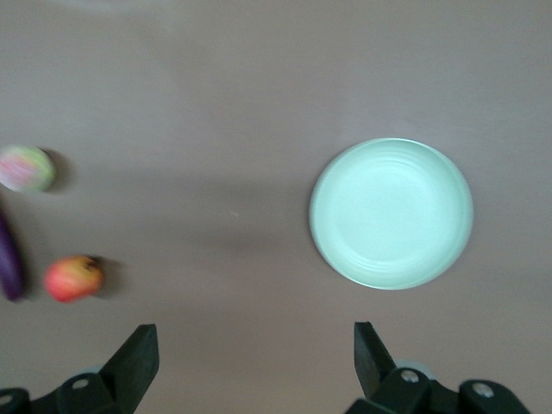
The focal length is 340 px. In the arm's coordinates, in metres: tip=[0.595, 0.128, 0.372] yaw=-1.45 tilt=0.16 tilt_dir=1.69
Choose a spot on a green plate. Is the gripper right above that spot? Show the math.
Green plate: pixel (392, 209)
Going straight down, the gripper lands at: (306, 218)
Gap right in the image ≈ 0.131 m
Gap up in the image ≈ 0.016 m
Image right, in the arm's axes = (cos(yaw), sin(yaw)) = (cos(-1.45), sin(-1.45)) = (0.121, -0.993)
Image up, in the arm's axes = (-sin(yaw), cos(yaw)) = (0.993, 0.121)
Move = gap right × image right + gap up × image up = 0.131 × (0.121, -0.993) + 0.016 × (0.993, 0.121) = (0.032, -0.128) m
Target = tip + move = (0.595, 0.128) + (0.032, -0.128) = (0.627, 0.000) m
Length of the move = √(0.032² + (-0.128)²) = 0.132 m
Lined up (within 0.02 m)? 0.132 ≥ 0.02, so no
